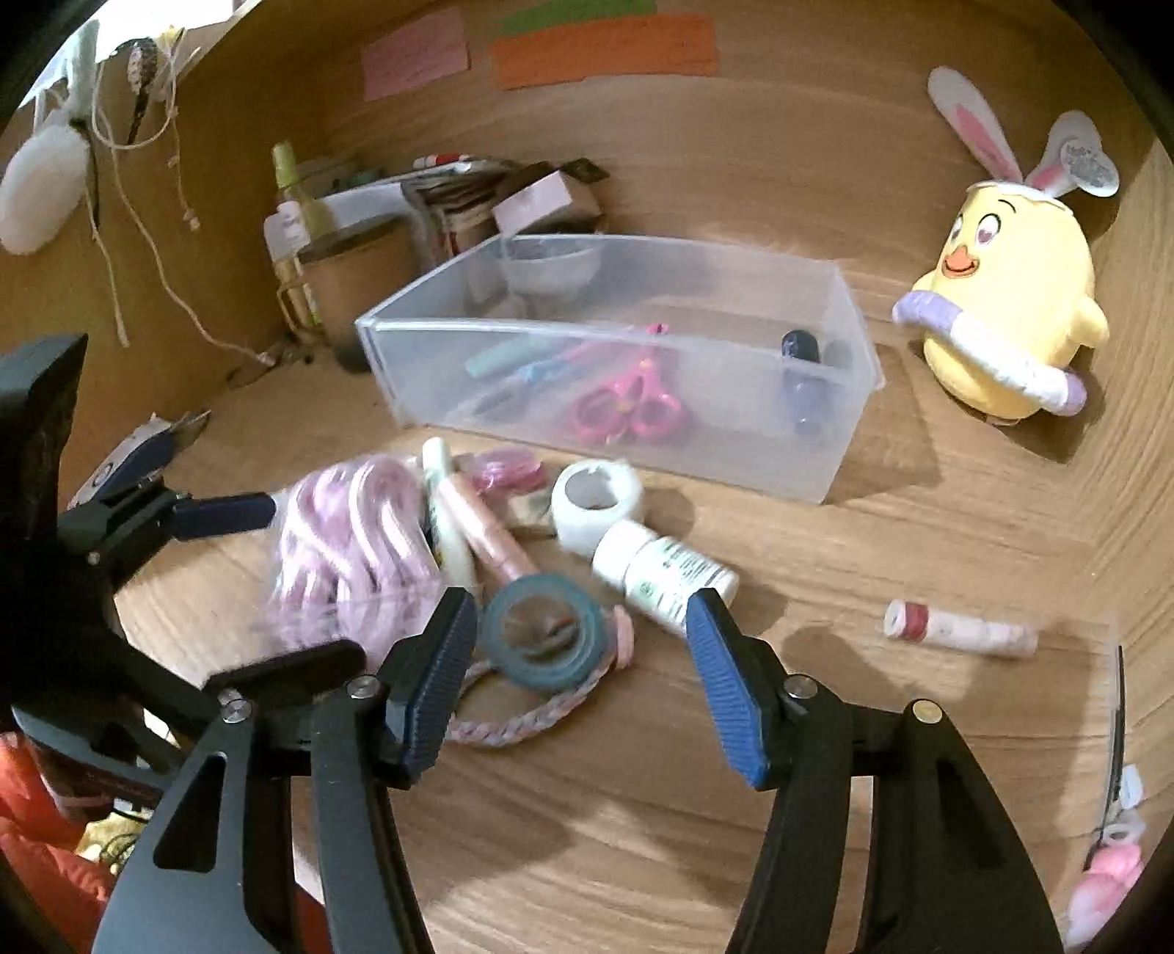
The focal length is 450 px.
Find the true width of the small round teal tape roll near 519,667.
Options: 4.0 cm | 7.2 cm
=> 4.0 cm
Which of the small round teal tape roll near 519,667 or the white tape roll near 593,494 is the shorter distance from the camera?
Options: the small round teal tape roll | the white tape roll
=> the small round teal tape roll
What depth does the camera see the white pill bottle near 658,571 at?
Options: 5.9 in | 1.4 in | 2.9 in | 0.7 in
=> 5.9 in
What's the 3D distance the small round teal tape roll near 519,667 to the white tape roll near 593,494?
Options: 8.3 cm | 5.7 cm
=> 8.3 cm
